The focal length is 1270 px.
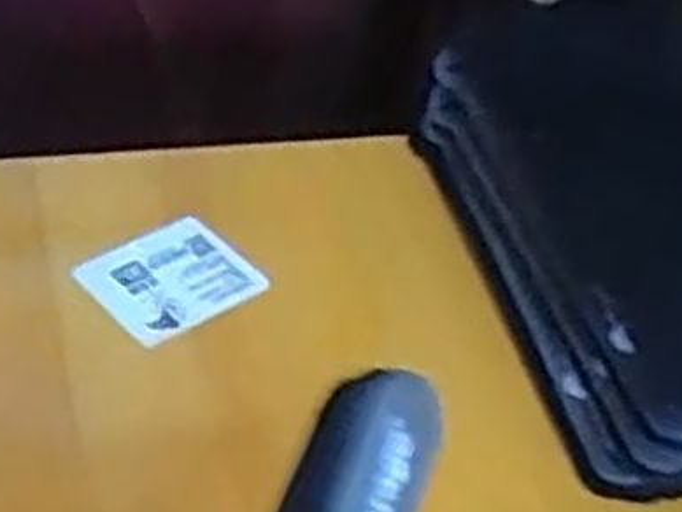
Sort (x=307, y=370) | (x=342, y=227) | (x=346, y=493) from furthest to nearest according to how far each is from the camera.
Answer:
(x=342, y=227) > (x=307, y=370) > (x=346, y=493)

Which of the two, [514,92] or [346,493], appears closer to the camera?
[346,493]

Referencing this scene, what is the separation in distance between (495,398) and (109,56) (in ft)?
0.889

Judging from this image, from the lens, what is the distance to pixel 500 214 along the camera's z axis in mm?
496

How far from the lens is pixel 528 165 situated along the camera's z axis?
1.622ft

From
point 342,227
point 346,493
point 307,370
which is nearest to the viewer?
point 346,493

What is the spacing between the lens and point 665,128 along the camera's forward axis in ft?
1.535

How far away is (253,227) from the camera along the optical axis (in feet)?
1.724

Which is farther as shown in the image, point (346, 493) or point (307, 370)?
point (307, 370)

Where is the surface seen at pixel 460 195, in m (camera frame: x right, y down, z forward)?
(0.047, -0.024, 0.523)

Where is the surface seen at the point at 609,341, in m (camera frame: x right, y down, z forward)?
(0.087, 0.028, 0.435)

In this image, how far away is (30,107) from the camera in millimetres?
597

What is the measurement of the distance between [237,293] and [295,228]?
2.18 inches

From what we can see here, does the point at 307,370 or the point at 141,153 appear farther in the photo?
the point at 141,153

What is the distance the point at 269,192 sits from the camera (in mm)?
543

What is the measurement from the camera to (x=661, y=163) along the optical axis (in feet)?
1.540

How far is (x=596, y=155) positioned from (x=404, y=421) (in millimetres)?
280

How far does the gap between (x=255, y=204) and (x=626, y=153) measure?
0.151 metres

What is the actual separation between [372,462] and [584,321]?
0.243 metres

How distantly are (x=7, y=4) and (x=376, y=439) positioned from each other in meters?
0.428

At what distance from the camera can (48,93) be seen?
23.61 inches

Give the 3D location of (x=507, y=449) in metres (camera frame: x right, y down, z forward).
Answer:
(0.055, 0.064, 0.432)

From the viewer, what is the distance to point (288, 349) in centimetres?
47.3
